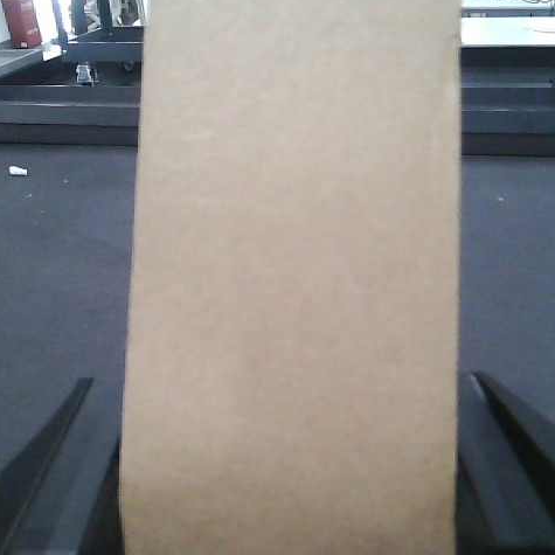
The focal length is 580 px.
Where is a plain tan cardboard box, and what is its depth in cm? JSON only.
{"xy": [291, 285], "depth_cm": 8.2}
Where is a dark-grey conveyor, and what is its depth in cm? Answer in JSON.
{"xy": [6, 276], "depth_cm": 73.7}
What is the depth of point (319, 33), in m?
0.083
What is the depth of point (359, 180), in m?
0.082
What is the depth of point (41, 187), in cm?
97.7
